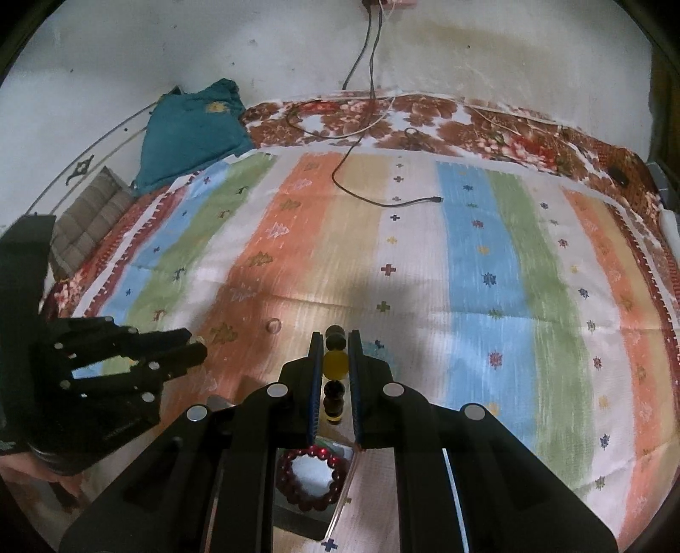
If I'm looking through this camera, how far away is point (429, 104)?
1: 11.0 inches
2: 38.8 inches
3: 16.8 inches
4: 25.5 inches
4
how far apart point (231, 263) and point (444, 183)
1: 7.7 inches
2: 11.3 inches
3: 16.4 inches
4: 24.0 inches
3
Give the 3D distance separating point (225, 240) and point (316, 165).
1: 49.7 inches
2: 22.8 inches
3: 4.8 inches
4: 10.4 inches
4
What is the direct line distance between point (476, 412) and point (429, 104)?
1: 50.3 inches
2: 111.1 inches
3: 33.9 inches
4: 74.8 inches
3
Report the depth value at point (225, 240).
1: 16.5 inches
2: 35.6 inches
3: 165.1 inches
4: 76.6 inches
1
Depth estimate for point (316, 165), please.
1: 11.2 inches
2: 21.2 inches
2
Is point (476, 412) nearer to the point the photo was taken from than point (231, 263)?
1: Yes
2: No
1
